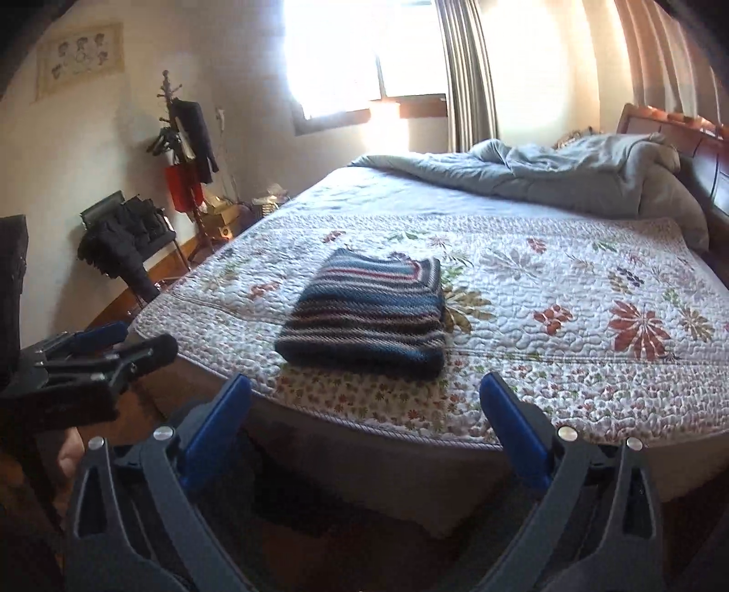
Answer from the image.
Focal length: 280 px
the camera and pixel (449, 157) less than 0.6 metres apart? no
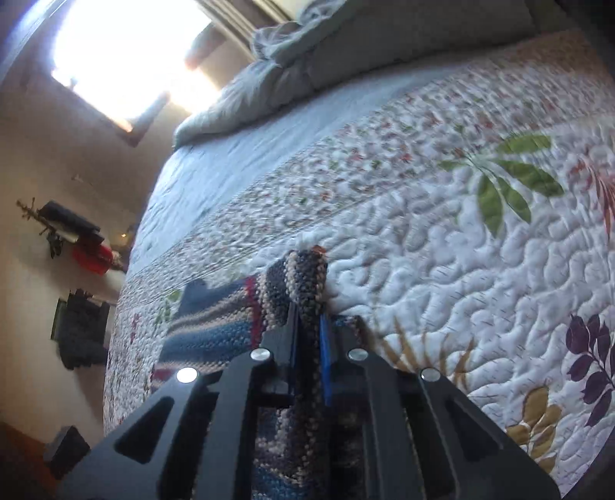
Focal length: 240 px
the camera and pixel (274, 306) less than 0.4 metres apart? yes
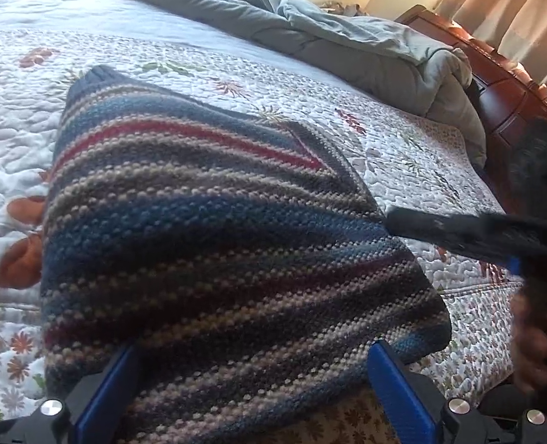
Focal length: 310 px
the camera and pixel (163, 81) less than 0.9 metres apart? yes
